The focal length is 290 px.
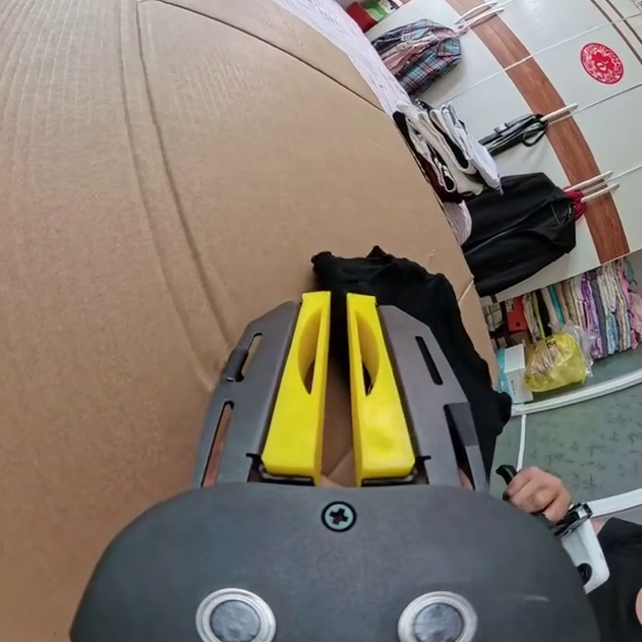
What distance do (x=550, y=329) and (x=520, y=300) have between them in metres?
0.39

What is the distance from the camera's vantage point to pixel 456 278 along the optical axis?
2.156 feet

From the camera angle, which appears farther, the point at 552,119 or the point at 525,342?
the point at 525,342

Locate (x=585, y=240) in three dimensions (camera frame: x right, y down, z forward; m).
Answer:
(2.042, -0.567, 1.564)

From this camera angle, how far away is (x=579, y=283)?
1754mm

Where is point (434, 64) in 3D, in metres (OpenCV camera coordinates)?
(0.946, -2.111, 1.649)

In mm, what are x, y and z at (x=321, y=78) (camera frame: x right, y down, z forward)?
(-4, -502, 464)

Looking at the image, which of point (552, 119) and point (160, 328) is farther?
point (552, 119)

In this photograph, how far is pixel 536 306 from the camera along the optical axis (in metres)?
2.11

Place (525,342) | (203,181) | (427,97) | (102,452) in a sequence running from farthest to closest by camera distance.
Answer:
1. (525,342)
2. (427,97)
3. (203,181)
4. (102,452)

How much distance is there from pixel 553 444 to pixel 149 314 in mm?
2366

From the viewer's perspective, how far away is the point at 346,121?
1.554 ft

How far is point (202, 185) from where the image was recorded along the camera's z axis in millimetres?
206

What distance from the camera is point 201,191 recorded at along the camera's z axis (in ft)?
0.67

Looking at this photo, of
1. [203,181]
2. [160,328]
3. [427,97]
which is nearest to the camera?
[160,328]

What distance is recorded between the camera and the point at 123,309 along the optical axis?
14.5cm

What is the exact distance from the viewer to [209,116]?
22.4 centimetres

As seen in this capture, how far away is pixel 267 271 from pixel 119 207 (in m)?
0.12

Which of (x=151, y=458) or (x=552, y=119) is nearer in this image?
(x=151, y=458)

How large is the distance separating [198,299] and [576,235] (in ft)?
8.43

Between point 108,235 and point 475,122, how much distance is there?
106.64 inches

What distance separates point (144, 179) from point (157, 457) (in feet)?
0.60

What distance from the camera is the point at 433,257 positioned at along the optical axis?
1.867 feet
